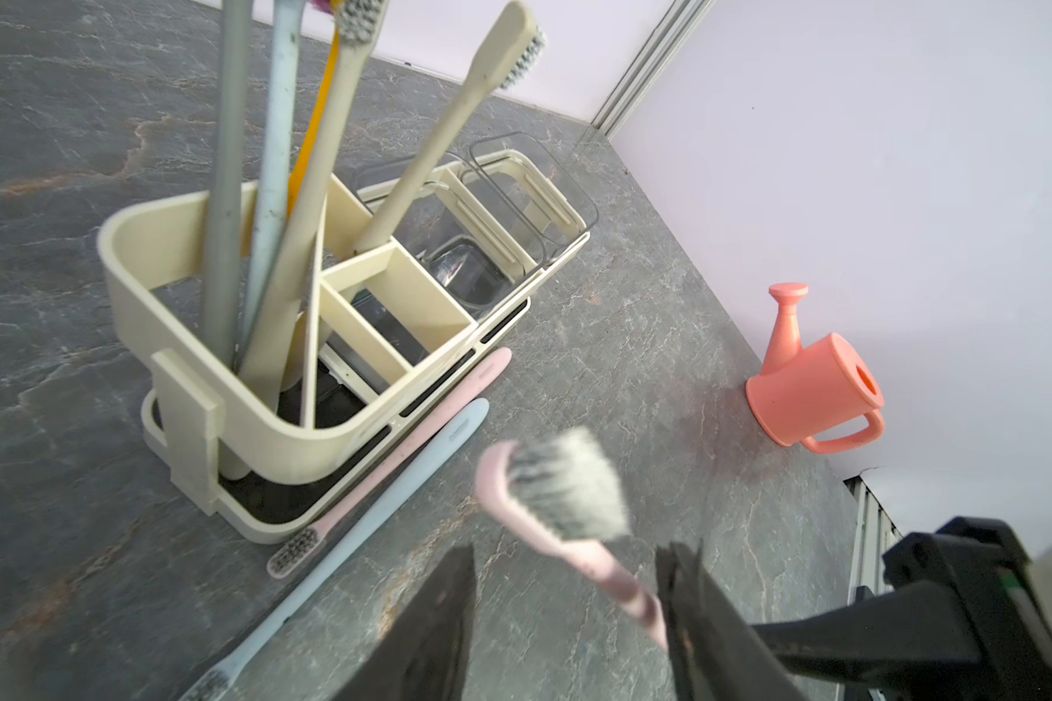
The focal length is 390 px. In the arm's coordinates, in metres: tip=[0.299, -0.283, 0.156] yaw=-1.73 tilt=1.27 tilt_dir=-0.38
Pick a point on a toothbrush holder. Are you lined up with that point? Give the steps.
Toothbrush holder: at (170, 239)
Spot straight below the gripper: (387, 642)
Error right in the image ~ -0.115 m
Error up in the image ~ 0.073 m
Image right, in the arm's axes = (cos(yaw), sin(yaw)) = (cos(-1.73), sin(-1.73)) = (-0.159, -0.987)
Image up, in the arm's axes = (-sin(yaw), cos(yaw)) = (0.987, -0.159)
Move = error right * image right + error up * image up = -0.115 * (-0.159, -0.987) + 0.073 * (0.987, -0.159) = (0.090, 0.102) m
Target = tip + move = (0.299, -0.283) + (0.090, 0.102) = (0.389, -0.181) m
Length of the move = sqrt(0.090**2 + 0.102**2) = 0.136 m
Lined up (within 0.02 m)? 0.136 >= 0.02, so no
